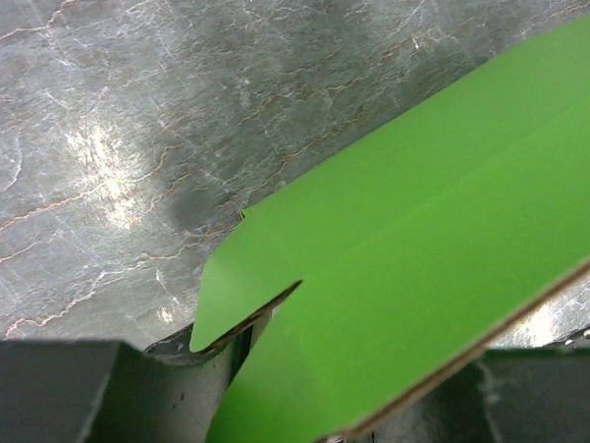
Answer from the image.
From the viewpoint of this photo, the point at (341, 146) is 15.6cm away.
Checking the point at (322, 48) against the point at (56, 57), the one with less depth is the point at (56, 57).
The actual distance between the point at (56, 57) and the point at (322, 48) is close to 8.9cm.
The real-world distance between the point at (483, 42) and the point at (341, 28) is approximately 6.5cm.
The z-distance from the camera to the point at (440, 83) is 15.9cm.
